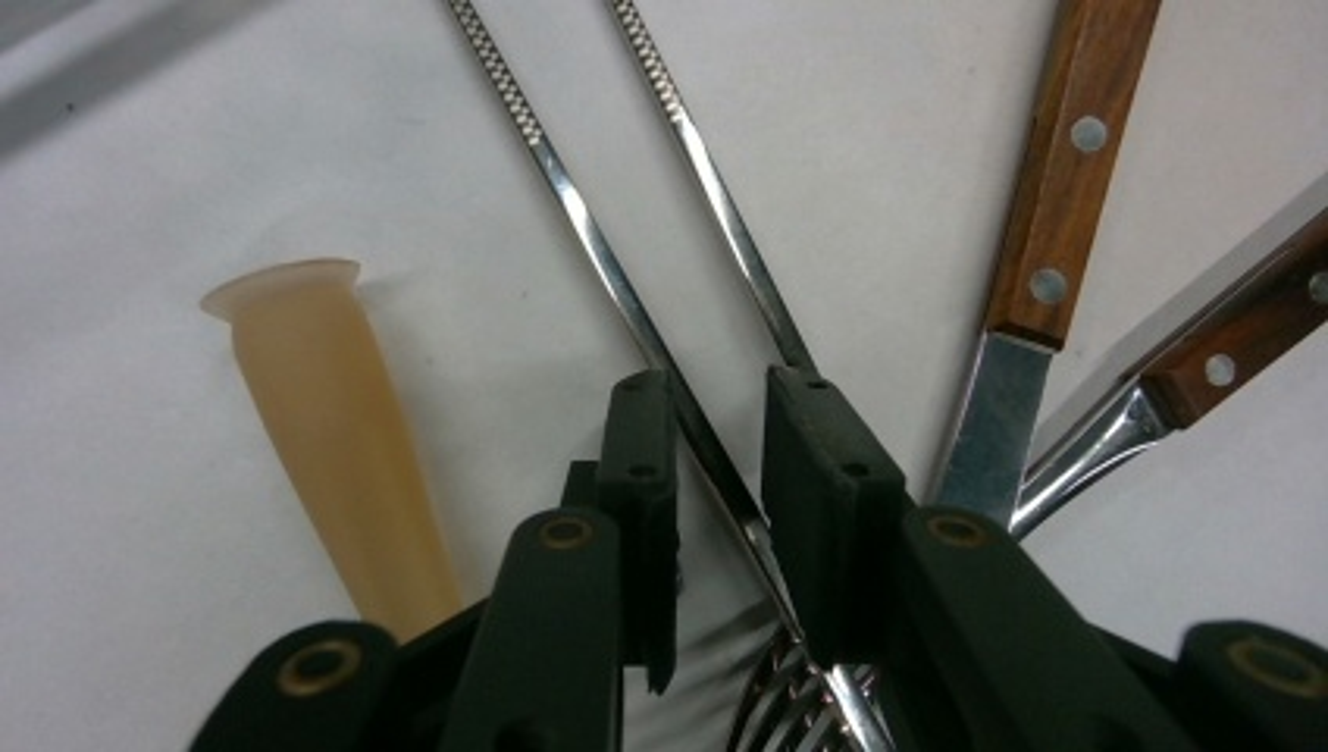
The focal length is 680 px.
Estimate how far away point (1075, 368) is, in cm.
12.7
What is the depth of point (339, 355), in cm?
9.6
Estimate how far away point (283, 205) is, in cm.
10.6
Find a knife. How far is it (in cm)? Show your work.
Position in the image: (1003, 396)
Endpoints: (1004, 242), (1086, 264)
Span in the image = sqrt((1086 - 1004)**2 + (264 - 242)**2) = 85 px
Physical span ~ 1.4 cm
Depth = focal length * physical span / span in the image = 680 * 1.4 / 85 = 11.2 cm
